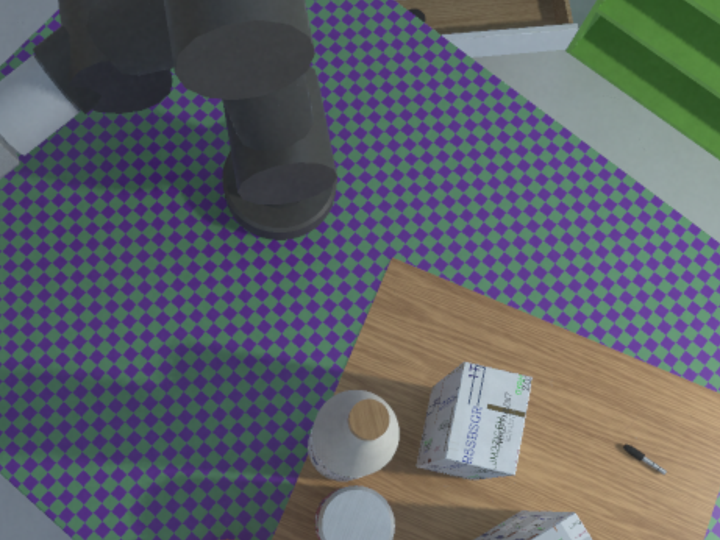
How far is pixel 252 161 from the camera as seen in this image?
76.5cm

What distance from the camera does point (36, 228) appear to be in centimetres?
91.0

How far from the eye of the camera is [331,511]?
29.24 inches

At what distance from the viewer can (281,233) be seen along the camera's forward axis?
90.5cm

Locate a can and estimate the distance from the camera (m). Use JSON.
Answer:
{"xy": [355, 525], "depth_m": 0.741}

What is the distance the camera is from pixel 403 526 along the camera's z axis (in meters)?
0.85

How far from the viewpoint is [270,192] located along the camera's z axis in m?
0.81

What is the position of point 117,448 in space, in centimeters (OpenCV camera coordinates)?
(-26.8, 19.7, 84.7)

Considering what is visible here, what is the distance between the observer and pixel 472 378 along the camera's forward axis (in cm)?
73.3

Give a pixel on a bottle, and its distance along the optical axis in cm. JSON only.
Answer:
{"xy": [345, 444], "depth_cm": 64.3}

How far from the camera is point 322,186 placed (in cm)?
82.6
